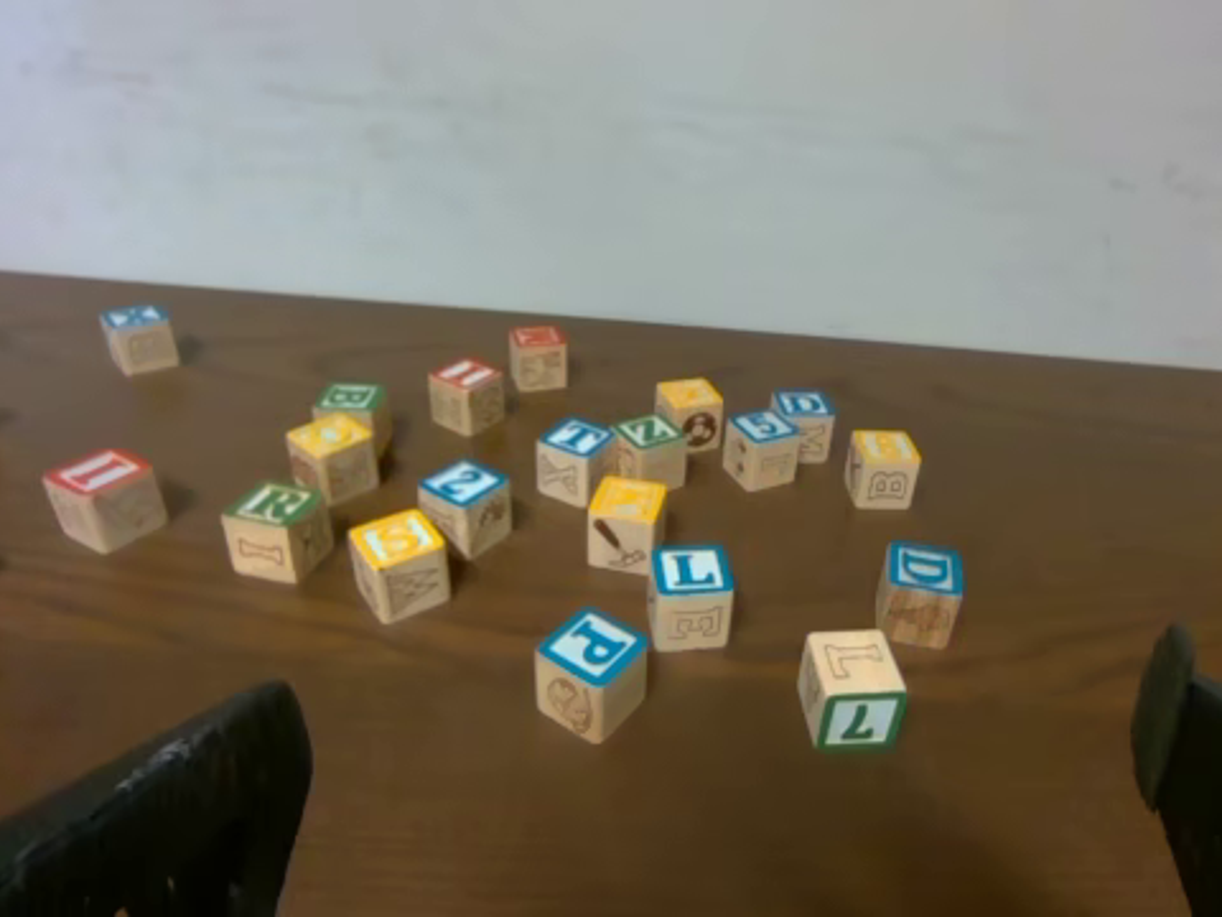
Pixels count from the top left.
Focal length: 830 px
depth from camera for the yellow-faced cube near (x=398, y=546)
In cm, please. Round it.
It's about 33 centimeters away.
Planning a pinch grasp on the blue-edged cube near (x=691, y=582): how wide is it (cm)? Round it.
3 centimeters
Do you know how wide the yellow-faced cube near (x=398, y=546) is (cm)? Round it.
3 centimeters, roughly.
